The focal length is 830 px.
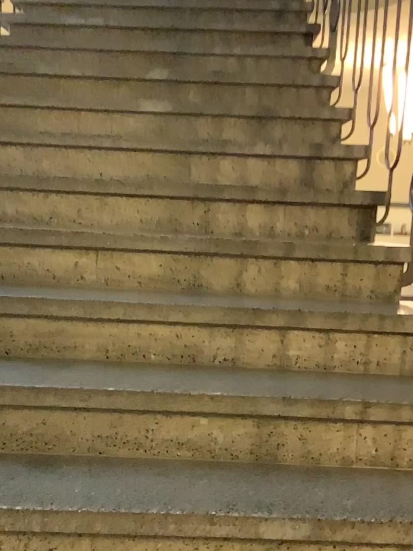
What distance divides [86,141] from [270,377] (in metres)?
1.32

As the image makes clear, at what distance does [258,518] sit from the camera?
5.31 ft

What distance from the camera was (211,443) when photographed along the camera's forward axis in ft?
6.28

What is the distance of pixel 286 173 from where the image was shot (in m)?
3.00

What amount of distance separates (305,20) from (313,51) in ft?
1.21

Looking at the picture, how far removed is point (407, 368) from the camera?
220 centimetres

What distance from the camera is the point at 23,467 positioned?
1.79m

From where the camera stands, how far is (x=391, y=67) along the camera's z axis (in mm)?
2907

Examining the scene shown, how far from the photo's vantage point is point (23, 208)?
265cm

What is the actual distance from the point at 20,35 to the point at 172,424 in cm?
271

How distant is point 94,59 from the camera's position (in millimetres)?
3743

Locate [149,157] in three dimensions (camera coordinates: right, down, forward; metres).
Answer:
(-0.20, -0.42, 2.95)

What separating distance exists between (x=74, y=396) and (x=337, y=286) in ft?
2.95

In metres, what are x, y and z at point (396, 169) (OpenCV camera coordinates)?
(0.61, -0.34, 2.75)

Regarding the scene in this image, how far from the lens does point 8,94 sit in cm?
334

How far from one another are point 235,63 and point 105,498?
263 centimetres

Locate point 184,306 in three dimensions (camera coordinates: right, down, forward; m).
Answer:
(-0.06, 0.08, 2.27)
